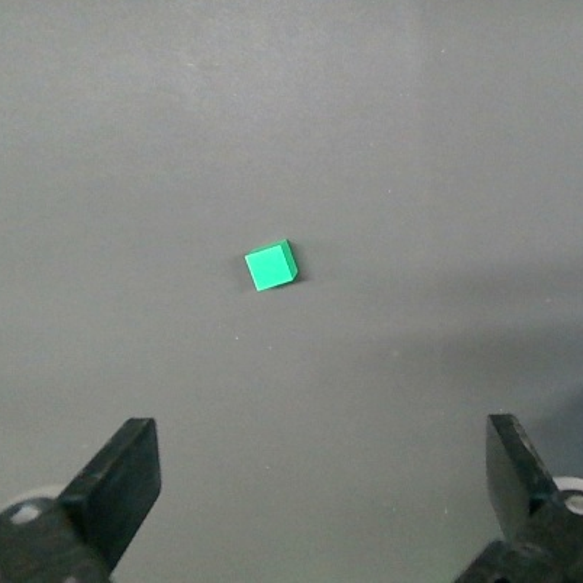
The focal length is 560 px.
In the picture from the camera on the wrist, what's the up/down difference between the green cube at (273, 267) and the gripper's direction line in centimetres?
up by 0.7cm
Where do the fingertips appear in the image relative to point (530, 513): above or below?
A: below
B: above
B
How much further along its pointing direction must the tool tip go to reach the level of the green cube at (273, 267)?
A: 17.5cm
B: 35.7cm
B
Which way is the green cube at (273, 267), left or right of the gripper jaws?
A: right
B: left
B
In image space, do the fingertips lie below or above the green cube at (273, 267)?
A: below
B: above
A
